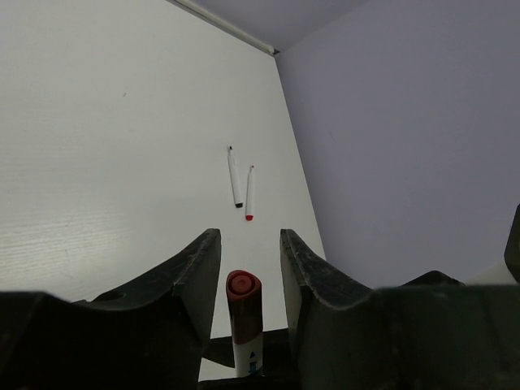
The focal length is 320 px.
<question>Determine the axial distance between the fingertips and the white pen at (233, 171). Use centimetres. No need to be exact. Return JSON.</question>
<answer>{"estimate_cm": 31}</answer>
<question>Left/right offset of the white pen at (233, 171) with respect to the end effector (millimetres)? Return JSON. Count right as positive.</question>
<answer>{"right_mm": -43}</answer>
